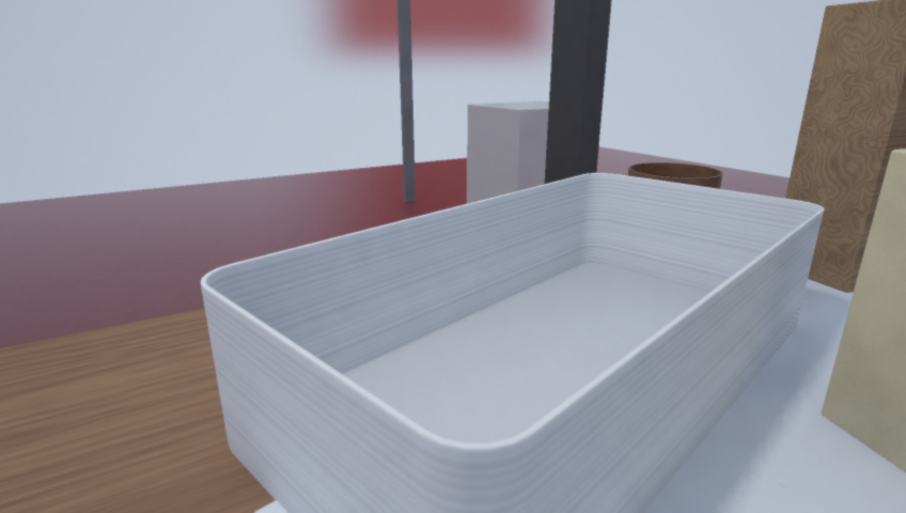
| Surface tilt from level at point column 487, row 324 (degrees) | 0 |
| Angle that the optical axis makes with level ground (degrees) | 20 |
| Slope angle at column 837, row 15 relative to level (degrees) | 90 |
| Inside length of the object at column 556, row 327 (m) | 0.31 |
